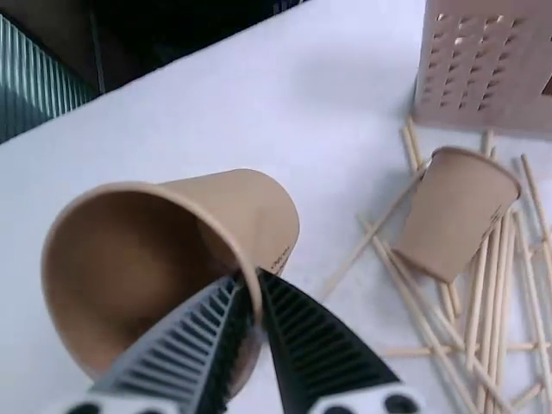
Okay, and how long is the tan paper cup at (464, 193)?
8.9 centimeters.
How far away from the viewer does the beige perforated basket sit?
The camera is 28.7 centimeters from the beige perforated basket.
